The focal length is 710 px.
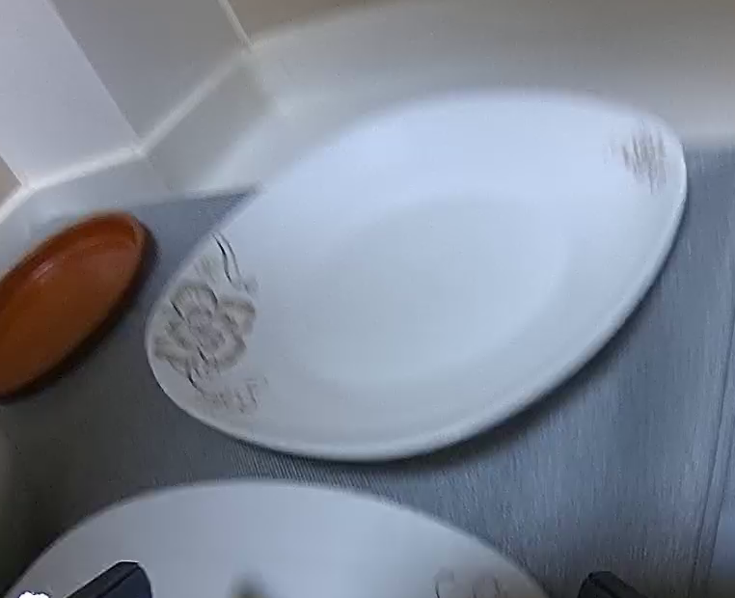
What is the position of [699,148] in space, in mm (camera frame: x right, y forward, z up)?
(139, 279, 68)

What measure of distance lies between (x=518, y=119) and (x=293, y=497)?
0.674 feet

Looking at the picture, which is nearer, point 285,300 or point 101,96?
point 285,300

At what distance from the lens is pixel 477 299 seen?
0.265m

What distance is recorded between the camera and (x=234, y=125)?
1.711ft

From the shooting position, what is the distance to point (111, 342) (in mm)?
365

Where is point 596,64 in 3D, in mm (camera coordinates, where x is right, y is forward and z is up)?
(136, 404, 145)

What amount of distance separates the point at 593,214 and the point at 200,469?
176 millimetres

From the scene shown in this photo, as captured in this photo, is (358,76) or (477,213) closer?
(477,213)

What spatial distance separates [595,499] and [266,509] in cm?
9.2

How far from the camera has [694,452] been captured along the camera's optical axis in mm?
173

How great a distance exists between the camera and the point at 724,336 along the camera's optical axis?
19.6 cm

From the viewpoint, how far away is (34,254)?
463 millimetres

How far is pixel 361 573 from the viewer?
17.5 centimetres

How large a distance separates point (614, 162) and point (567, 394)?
0.107 m

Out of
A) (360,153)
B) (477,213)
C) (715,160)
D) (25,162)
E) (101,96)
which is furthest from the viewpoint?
(25,162)

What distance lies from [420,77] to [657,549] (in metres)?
0.393

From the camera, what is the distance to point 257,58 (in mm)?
538

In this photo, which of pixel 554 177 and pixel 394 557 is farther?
pixel 554 177

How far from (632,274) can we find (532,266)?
0.061 meters

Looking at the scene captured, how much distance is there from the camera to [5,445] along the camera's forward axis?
25.5 cm

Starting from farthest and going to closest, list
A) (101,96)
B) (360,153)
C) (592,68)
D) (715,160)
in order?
(101,96)
(592,68)
(360,153)
(715,160)

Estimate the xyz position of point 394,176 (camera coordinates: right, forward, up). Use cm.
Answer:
(1.3, 34.7, 5.9)
